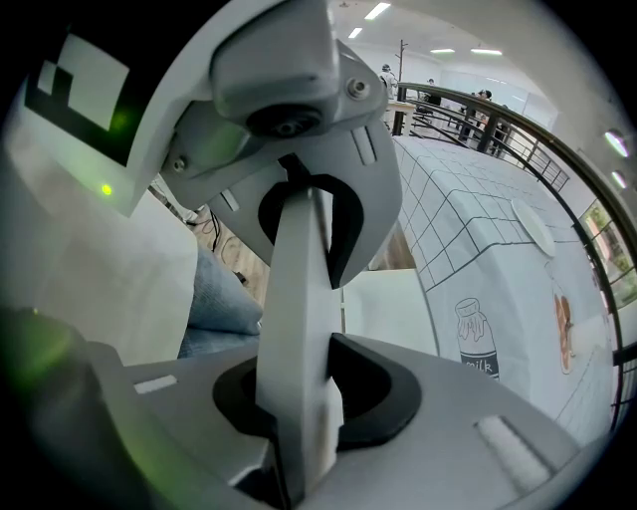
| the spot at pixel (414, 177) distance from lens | 29.9 centimetres |
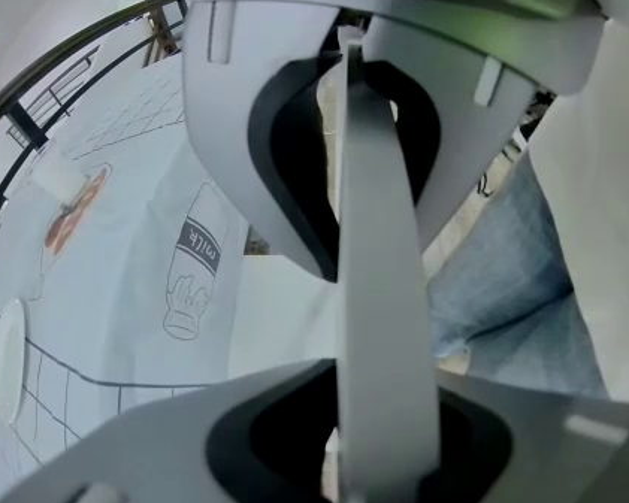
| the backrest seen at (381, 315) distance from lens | 5.6 centimetres |
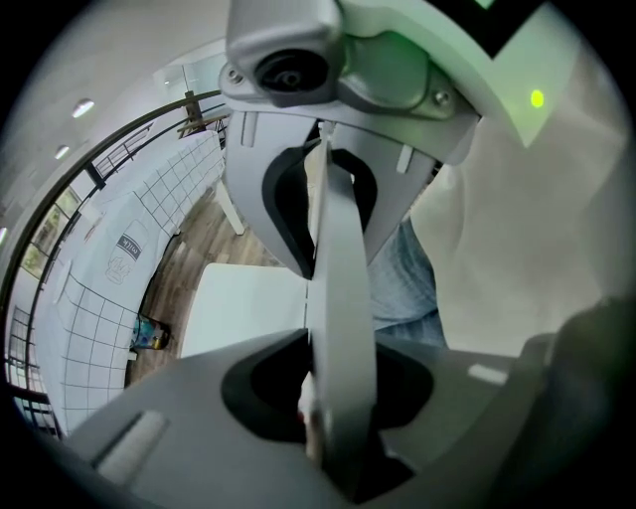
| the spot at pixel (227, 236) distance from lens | 106.1 centimetres |
